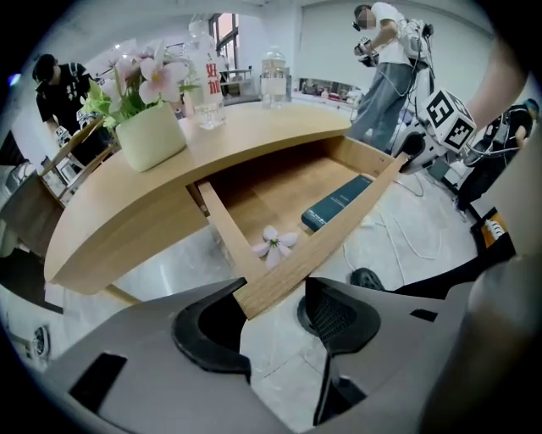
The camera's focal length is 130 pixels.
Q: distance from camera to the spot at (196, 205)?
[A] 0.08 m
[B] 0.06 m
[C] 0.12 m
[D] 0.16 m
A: D
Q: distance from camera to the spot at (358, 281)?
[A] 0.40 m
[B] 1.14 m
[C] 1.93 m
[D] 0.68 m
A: A
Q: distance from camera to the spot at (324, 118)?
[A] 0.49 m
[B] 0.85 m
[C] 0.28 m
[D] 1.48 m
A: C
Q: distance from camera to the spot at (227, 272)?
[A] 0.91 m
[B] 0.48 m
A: B
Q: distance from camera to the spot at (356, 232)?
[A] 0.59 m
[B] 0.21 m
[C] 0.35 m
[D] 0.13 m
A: A
